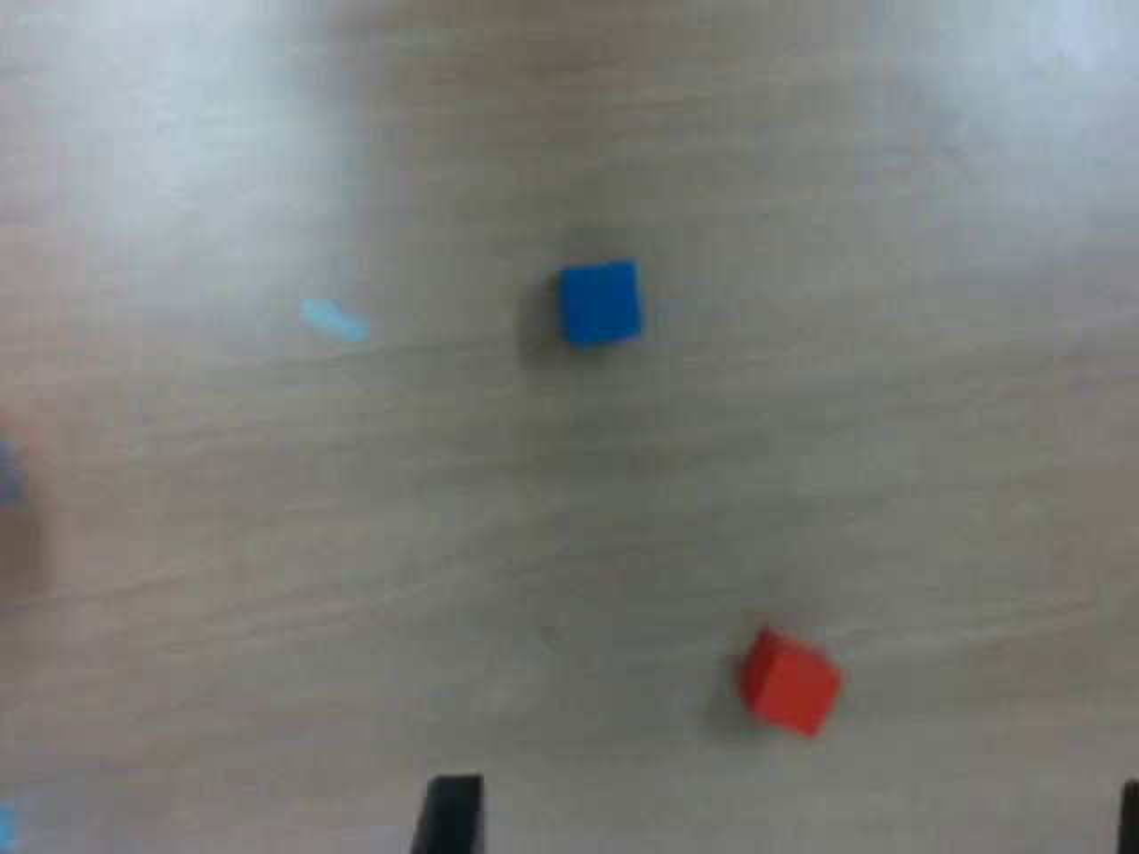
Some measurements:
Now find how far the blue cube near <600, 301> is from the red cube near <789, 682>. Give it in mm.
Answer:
150 mm
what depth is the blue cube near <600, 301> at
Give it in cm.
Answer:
36.6 cm
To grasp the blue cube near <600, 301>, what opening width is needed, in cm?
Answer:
2.9 cm
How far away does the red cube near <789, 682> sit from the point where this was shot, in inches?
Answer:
15.2 in
